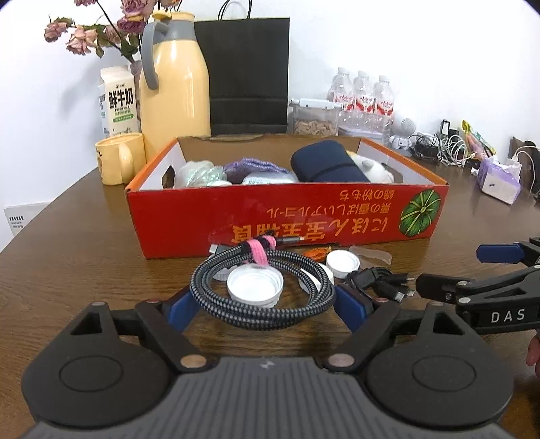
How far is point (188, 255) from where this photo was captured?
223 mm

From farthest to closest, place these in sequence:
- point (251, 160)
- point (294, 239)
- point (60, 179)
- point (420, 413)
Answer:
point (60, 179), point (251, 160), point (294, 239), point (420, 413)

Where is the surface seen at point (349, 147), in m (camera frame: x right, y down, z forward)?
(0.145, -0.140, 0.421)

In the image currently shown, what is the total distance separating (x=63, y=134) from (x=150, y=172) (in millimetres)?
692

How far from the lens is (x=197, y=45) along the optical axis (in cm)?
37.4

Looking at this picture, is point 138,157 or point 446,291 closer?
point 446,291

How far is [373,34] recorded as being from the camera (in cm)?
51.9

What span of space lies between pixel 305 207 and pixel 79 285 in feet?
0.721

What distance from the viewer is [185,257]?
0.732 feet

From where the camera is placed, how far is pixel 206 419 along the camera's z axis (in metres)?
0.039

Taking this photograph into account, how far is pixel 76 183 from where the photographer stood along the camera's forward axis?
0.406m

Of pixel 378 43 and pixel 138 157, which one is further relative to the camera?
pixel 378 43

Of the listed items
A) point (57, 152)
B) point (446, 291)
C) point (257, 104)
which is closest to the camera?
point (446, 291)

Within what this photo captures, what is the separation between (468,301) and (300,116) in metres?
0.522

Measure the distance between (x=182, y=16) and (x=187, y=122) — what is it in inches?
8.44

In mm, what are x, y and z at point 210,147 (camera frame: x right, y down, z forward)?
(-94, -127, 386)

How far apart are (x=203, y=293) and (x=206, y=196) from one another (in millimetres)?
88

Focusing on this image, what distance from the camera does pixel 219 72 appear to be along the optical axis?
0.486 metres

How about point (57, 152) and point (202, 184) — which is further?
point (57, 152)

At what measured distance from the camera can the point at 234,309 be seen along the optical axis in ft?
0.379

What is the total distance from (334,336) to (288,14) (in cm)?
71.5

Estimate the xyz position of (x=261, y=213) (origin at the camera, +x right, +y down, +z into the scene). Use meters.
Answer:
(-0.005, -0.010, 0.208)

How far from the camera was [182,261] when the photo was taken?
0.221 m
